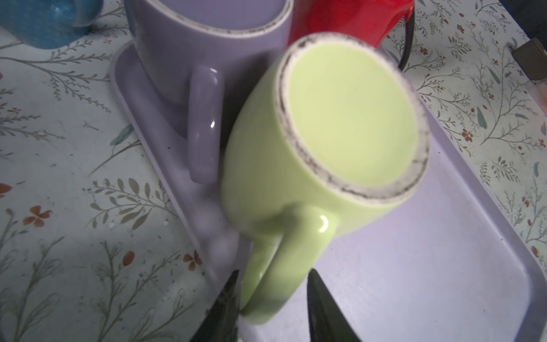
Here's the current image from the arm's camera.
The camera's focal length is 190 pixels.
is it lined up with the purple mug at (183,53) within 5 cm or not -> no
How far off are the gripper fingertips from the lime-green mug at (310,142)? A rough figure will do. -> 7 cm
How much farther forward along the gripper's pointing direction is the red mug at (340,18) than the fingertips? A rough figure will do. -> 11 cm
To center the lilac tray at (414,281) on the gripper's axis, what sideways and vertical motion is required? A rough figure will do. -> 12 cm right, 7 cm down
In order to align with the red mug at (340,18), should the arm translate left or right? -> right
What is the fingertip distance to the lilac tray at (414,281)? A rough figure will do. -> 15 cm
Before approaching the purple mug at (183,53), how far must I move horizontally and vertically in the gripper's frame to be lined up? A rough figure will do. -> 4 cm left, 9 cm up
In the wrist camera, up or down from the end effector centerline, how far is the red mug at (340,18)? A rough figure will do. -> 12 cm up
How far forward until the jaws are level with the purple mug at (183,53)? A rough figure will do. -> 3 cm
